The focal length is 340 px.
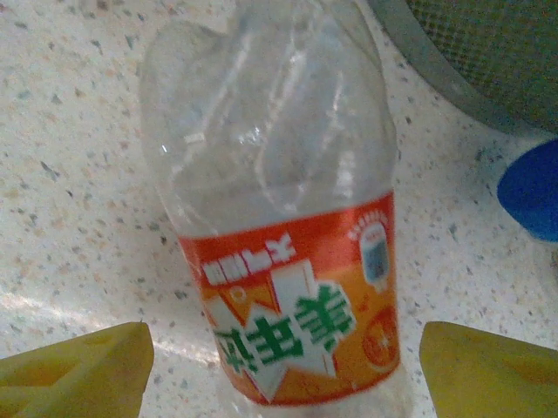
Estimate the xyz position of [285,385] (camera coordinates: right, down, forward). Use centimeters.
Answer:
(0.1, 3.7, 7.3)

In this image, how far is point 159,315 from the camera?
0.123 metres

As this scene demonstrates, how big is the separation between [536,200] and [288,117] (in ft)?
0.294

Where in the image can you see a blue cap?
[532, 187]

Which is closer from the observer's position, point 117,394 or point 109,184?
point 117,394

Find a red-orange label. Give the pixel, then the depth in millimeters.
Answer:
[288, 287], 69 millimeters

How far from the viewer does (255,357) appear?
0.241 ft

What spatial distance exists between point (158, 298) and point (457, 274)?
0.394 feet

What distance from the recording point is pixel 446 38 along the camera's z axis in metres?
0.104

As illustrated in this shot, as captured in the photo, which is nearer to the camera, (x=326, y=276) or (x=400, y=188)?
(x=326, y=276)

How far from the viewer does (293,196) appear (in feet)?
0.223

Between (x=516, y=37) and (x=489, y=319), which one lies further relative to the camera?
(x=489, y=319)

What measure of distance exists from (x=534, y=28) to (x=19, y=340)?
0.580 ft

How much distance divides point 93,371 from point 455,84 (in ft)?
0.441

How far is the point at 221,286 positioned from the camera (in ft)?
0.234

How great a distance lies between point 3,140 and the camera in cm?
10.5

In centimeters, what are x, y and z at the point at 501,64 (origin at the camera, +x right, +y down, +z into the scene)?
(6.3, -4.2, 9.6)

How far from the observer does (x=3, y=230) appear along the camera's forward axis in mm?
109

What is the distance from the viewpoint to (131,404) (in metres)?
0.082
